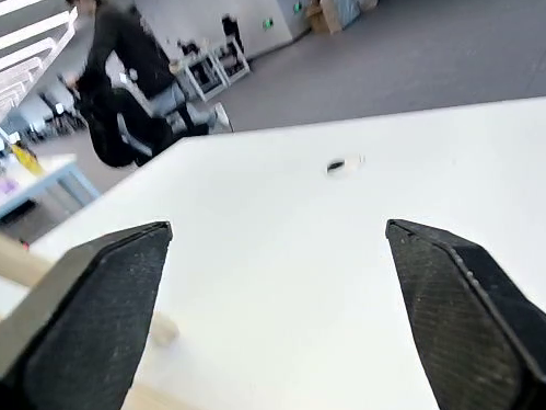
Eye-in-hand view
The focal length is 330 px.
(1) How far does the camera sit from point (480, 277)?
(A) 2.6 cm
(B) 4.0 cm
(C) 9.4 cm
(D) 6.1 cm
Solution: (D) 6.1 cm
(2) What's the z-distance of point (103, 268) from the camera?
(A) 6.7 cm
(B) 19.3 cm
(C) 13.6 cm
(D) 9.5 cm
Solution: (A) 6.7 cm
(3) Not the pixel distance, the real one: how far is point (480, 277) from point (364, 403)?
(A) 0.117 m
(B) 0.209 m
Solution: (B) 0.209 m
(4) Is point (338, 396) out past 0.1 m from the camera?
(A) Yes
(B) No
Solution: (A) Yes
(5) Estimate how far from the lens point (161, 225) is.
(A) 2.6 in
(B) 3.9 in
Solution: (B) 3.9 in
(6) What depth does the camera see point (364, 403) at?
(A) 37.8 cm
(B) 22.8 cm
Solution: (B) 22.8 cm
